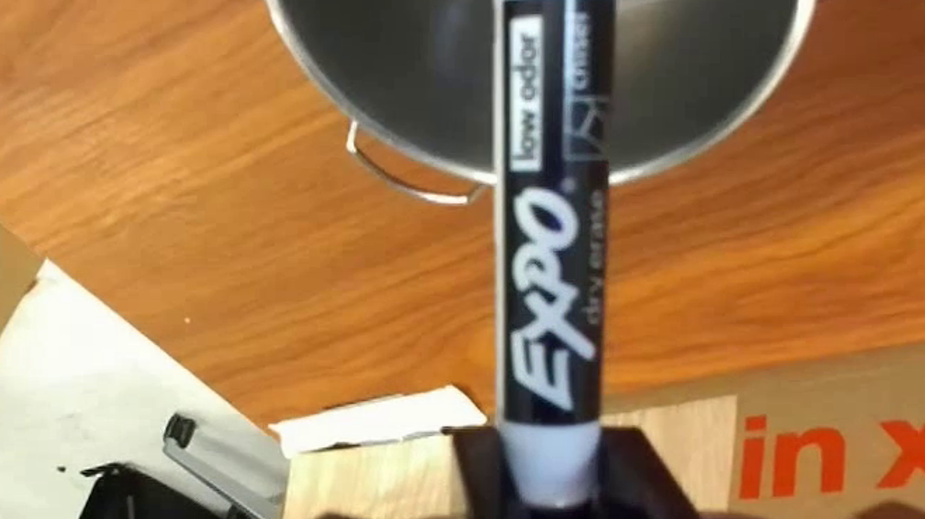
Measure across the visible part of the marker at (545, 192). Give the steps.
Physical span: about 1.6 cm
Endpoints: (496, 192), (607, 192)
Apparent span = 607 - 496 = 111 px
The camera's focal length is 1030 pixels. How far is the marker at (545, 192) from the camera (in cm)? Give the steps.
Distance = focal length * physical span / apparent span = 1030 * 1.6 / 111 = 14.8 cm
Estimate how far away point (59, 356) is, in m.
2.126
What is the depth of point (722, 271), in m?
0.322
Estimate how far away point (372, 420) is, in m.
0.462
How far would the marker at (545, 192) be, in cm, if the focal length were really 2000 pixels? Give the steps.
Distance = focal length * physical span / apparent span = 2000 * 1.6 / 111 = 28.8 cm
